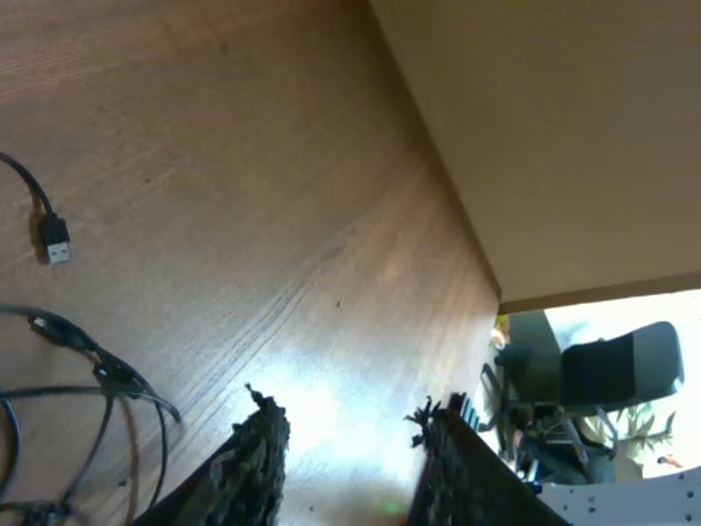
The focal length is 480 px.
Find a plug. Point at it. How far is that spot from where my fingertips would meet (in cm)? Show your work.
Where the fingertips would meet: at (362, 431), depth ≈ 9.5 cm
Plug: at (53, 227), depth ≈ 32.1 cm
Ahead = object depth - fingertip depth = 32.1 - 9.5 = 22.6 cm
Right of the fingertips ≈ -21.4 cm
Down from the fingertips ≈ -5.9 cm
Distance = sqrt(ahead^2 + right^2 + down^2) = sqrt(22.6^2 + (-21.4)^2 + (-5.9)^2) = 31.7 cm
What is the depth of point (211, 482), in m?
0.06
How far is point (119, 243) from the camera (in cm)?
36.1
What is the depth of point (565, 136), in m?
0.79
